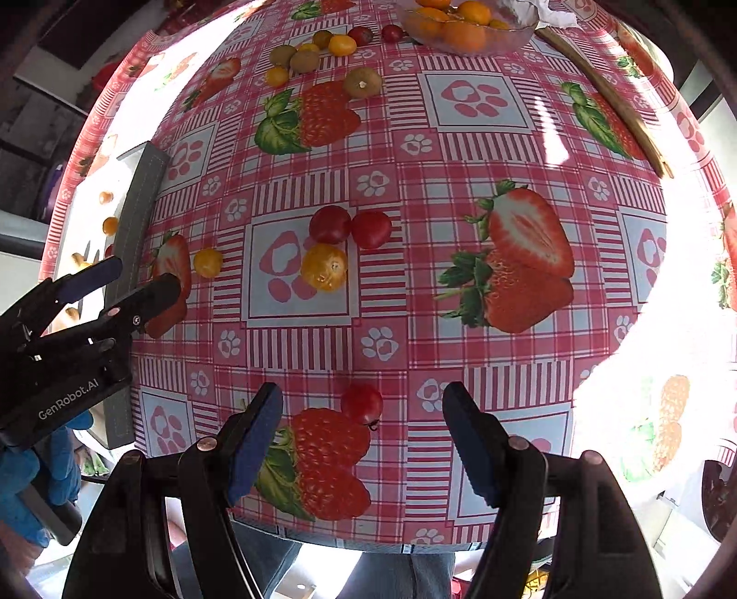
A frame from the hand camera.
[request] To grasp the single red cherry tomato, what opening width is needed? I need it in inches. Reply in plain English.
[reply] The single red cherry tomato: about 0.8 in.
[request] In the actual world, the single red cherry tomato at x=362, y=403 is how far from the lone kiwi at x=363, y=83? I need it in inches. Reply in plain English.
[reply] Close to 7.9 in.
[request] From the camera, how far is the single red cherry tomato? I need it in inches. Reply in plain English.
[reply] I'd estimate 5.3 in.
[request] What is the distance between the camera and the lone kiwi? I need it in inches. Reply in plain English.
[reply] 5.7 in from the camera.
